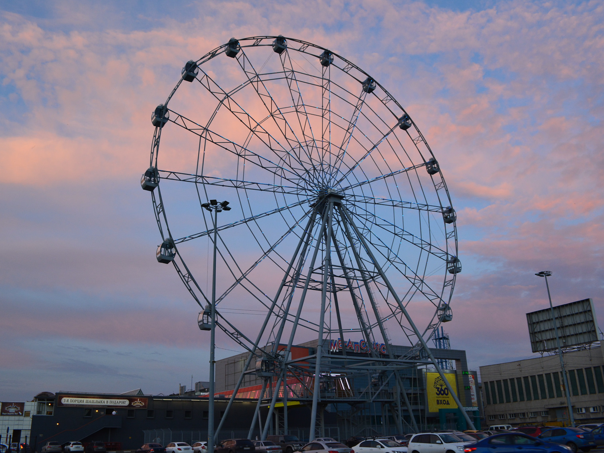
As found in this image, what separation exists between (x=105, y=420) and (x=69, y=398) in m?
4.30

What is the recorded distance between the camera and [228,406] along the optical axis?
35.1 meters

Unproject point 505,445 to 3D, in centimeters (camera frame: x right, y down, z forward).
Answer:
(767, 825, 2066)

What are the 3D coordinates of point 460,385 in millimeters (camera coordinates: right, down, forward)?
(22975, 23165, 79422)

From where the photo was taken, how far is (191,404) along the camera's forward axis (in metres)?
61.3

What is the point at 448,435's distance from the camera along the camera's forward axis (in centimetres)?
2496

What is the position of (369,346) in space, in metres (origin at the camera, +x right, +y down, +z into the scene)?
(4.96, 8.81, 39.83)

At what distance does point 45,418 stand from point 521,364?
204 ft

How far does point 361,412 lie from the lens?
51994 mm

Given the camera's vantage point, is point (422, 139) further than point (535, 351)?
No

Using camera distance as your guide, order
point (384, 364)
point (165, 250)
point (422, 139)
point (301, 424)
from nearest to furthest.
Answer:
point (165, 250)
point (422, 139)
point (384, 364)
point (301, 424)

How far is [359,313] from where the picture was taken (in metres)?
39.7

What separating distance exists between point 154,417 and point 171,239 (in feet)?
107

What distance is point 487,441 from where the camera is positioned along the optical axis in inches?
828

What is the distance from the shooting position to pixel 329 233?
3718 cm

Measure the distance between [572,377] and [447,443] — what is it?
5504 centimetres

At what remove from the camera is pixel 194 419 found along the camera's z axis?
60925mm

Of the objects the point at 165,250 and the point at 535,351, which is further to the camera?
the point at 535,351

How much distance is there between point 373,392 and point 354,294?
10820 millimetres

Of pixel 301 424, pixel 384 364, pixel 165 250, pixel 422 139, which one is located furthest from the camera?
pixel 301 424

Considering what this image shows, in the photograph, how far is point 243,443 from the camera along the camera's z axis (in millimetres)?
32662

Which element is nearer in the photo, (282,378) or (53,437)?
(282,378)

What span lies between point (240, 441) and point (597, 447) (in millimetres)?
22696
